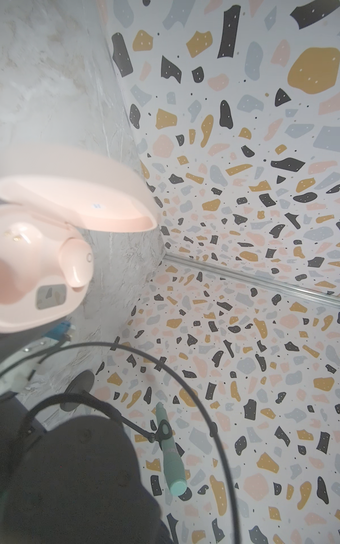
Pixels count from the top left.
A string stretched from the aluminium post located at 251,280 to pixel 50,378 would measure 72 centimetres.
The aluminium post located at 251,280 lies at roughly 79 centimetres from the camera.
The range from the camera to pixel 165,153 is 50 centimetres.
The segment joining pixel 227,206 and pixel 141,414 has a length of 73 centimetres.
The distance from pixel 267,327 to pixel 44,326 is 79 centimetres.
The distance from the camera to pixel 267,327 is 71 centimetres.
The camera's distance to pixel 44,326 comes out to 7 centimetres.
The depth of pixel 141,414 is 64 centimetres.
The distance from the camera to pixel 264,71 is 31 centimetres.
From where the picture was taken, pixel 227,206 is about 56 centimetres away.
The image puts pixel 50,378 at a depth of 48 centimetres.
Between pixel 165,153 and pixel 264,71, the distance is 24 centimetres.
